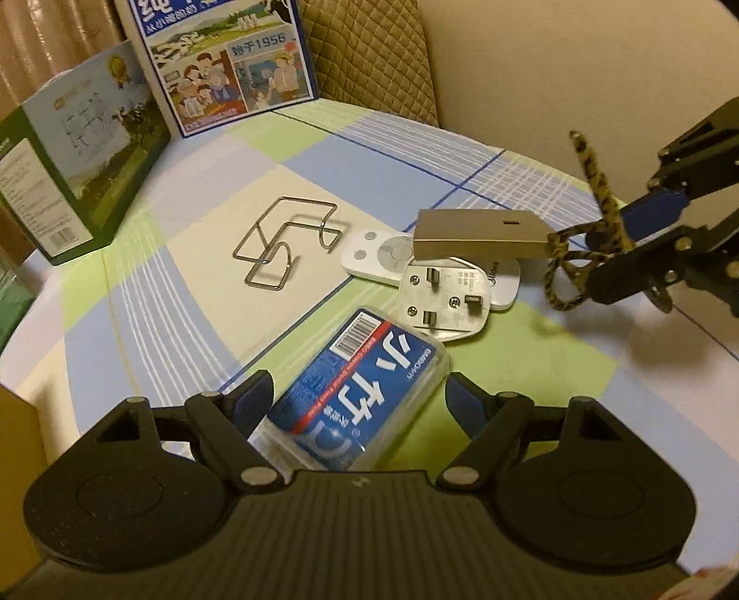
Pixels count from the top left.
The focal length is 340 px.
How far does the spot at pixel (x=407, y=214) sit from the spot at pixel (x=525, y=429)? Use inches. Round it. Answer in a sentence.
Answer:
A string stretched from the spot at pixel (x=525, y=429) to the spot at pixel (x=407, y=214) would measure 8 inches.
Which one is less deep in the scene, the spot at pixel (x=549, y=458) or the spot at pixel (x=525, y=429)? Answer in a sentence.
Answer:
Looking at the spot at pixel (x=549, y=458) and the spot at pixel (x=525, y=429), the camera sits closer to the spot at pixel (x=549, y=458).
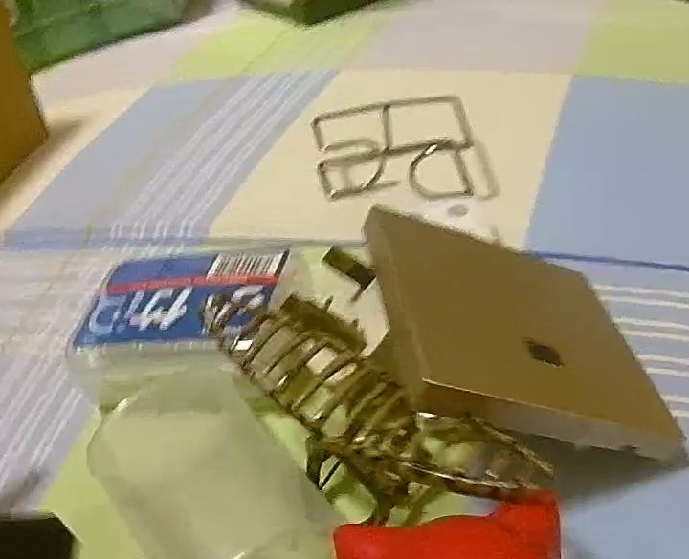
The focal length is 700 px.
How far does the spot at pixel (x=683, y=455) sit from the spot at pixel (x=555, y=181)? Use inches. Round it. Answer in a sentence.
Answer:
A string stretched from the spot at pixel (x=555, y=181) to the spot at pixel (x=683, y=455) would measure 6 inches.
Which one is less deep in the scene, the spot at pixel (x=555, y=181) or the spot at pixel (x=683, y=455)? Answer in a sentence.
Answer:
Looking at the spot at pixel (x=555, y=181) and the spot at pixel (x=683, y=455), the camera sits closer to the spot at pixel (x=683, y=455).
